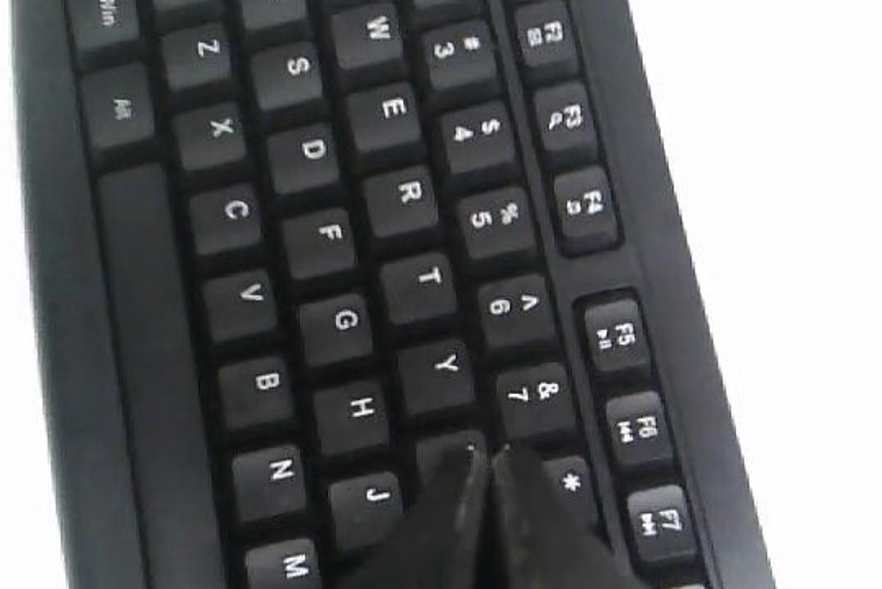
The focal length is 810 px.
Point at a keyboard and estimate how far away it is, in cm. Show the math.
Pixel: (356, 228)
Edge pixels: (42, 356), (696, 285)
Apparent span = sqrt((696 - 42)^2 + (356 - 285)^2) = 658 px
Actual span ≈ 14.2 cm
Depth = focal length * actual span / apparent span = 810 * 14.2 / 658 = 17.5 cm
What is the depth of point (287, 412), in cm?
16.7
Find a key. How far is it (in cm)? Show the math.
Pixel: (269, 483)
Edge pixels: (234, 490), (303, 478)
Apparent span = sqrt((303 - 234)^2 + (490 - 478)^2) = 70 px
Actual span ≈ 1.4 cm
Depth = focal length * actual span / apparent span = 810 * 1.4 / 70 = 16.2 cm
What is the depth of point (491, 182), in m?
0.17
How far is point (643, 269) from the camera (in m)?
0.17
